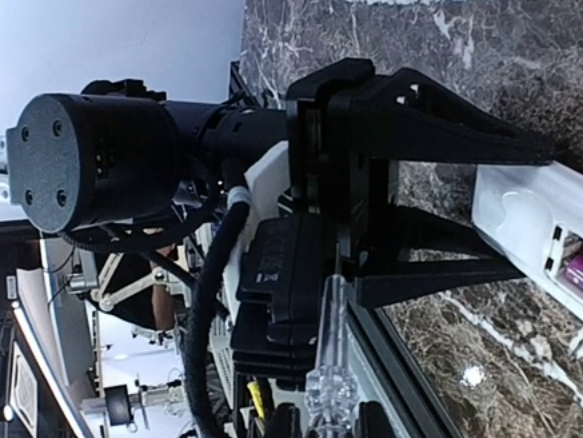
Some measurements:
Question: Quick one: depth of the point at (x=164, y=371)?
Answer: The point at (x=164, y=371) lies at roughly 143.3 inches from the camera.

Question: Quick one: depth of the point at (x=200, y=333)?
Answer: The point at (x=200, y=333) lies at roughly 4.8 inches from the camera.

Question: Quick one: depth of the point at (x=258, y=347)?
Answer: The point at (x=258, y=347) lies at roughly 4.7 inches from the camera.

Question: Quick one: depth of the point at (x=508, y=200)?
Answer: The point at (x=508, y=200) lies at roughly 6.6 inches from the camera.

Question: Quick one: depth of the point at (x=240, y=216)?
Answer: The point at (x=240, y=216) lies at roughly 5.5 inches from the camera.

